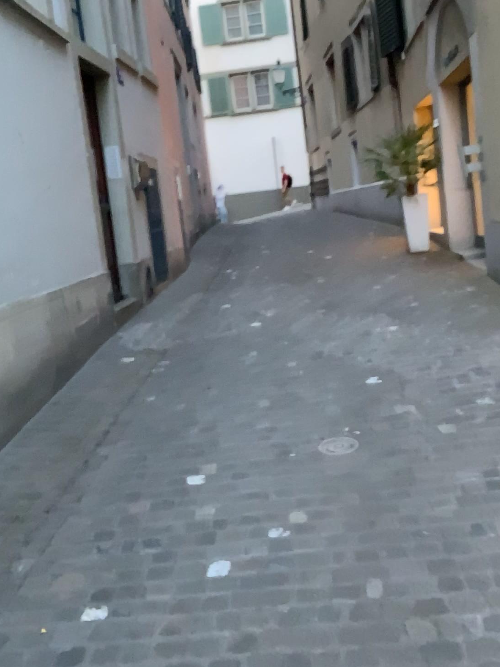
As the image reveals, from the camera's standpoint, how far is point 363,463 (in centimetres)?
326

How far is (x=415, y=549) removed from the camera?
2552mm

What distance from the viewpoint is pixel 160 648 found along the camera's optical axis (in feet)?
7.26

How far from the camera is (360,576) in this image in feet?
8.00

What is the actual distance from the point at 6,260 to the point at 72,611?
7.55ft

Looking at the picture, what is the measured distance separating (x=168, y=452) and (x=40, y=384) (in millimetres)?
1268

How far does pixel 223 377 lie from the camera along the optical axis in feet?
15.5

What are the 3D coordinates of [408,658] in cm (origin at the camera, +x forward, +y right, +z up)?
(204, 43, -88)

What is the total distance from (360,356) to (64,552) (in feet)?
8.29

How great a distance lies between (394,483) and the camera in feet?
9.96

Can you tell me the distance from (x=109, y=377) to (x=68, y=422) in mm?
787

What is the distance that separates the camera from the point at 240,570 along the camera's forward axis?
256cm

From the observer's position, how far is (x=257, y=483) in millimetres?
3192

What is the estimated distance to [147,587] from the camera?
2520 millimetres

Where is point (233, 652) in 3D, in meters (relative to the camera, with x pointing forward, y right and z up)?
(2.16, -0.05, -0.90)

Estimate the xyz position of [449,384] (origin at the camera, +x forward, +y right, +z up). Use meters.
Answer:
(4.11, 1.12, -0.28)
